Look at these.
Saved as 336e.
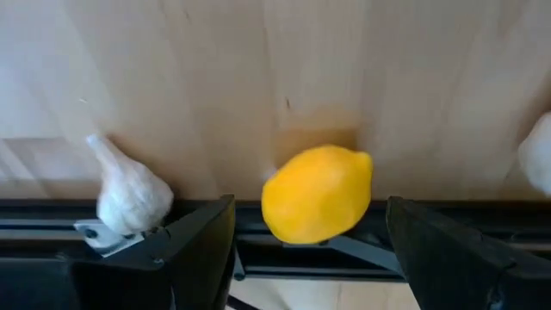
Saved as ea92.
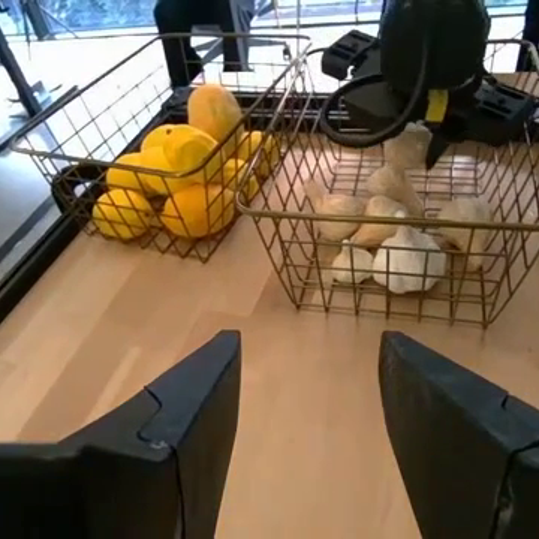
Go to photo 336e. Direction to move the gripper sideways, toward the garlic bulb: left.
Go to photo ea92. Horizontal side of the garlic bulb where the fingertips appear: left
